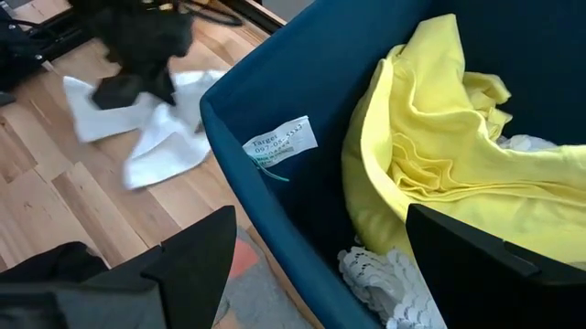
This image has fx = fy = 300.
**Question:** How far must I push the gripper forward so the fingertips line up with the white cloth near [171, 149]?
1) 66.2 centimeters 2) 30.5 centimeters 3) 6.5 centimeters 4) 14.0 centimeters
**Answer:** 2

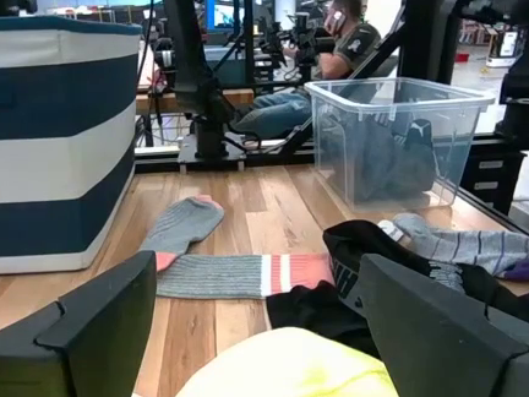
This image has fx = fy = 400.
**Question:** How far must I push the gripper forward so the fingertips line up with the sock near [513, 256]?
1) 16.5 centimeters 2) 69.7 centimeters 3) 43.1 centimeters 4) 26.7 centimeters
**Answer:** 4

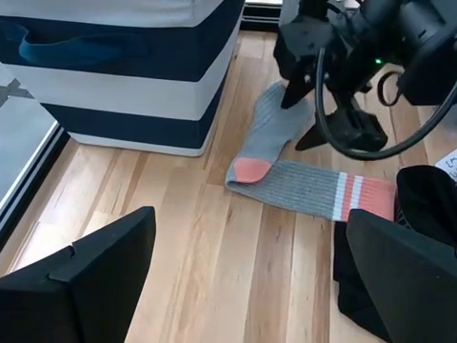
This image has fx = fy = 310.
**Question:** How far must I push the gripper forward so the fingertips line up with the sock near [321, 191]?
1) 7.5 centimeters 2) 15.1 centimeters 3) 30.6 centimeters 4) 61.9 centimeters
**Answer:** 3

